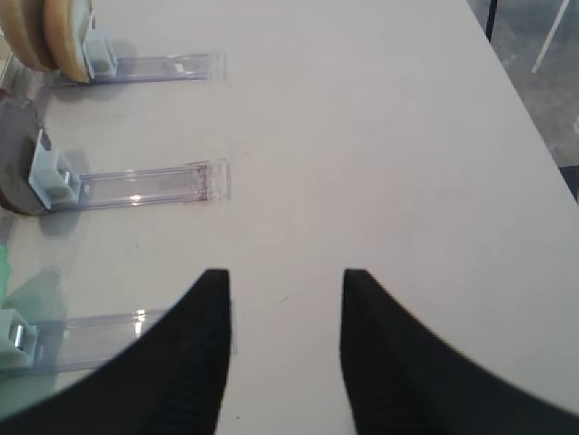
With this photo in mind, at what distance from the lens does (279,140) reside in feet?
1.272

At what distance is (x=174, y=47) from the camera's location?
0.453m

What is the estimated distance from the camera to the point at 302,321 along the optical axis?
0.300 metres

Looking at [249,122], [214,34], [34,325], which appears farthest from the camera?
[214,34]

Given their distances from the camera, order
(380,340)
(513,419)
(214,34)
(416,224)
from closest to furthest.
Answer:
(513,419) < (380,340) < (416,224) < (214,34)

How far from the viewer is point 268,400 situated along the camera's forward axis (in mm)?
274

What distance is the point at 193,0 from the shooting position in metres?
0.500

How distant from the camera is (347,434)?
0.879 ft

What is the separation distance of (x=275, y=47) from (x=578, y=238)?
0.978 ft

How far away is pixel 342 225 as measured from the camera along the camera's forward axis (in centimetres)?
34.2

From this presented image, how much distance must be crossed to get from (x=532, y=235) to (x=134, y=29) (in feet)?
1.272

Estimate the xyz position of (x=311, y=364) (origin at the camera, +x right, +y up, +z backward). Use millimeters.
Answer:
(13, -84, -286)

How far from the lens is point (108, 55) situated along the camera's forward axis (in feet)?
1.314

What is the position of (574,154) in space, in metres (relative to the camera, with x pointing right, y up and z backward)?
(0.800, 0.178, -1.397)

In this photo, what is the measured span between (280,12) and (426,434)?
48.9 cm

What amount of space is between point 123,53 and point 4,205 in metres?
0.214

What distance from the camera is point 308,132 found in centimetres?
39.5

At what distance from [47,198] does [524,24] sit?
1.876 m

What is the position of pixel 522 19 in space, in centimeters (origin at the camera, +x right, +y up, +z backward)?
(84.4, 71.5, -178.0)

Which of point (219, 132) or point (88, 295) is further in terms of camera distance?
point (219, 132)

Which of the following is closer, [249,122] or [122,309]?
[122,309]

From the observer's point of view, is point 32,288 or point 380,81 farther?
point 380,81

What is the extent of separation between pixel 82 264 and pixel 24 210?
0.047 m
